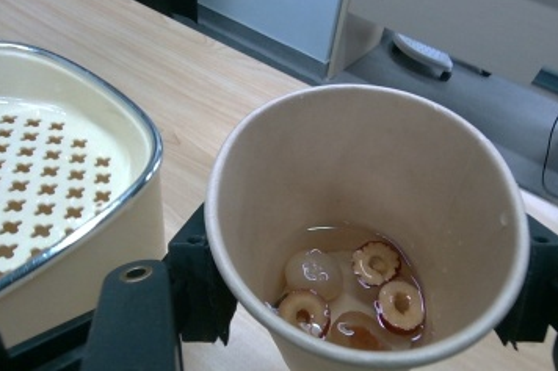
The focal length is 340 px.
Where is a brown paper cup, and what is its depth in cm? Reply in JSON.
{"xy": [367, 190], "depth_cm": 13.0}
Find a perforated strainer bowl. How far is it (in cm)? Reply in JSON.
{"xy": [61, 176], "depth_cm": 15.4}
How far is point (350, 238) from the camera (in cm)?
15.0
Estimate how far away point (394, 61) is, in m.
1.874
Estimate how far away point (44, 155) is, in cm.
16.0
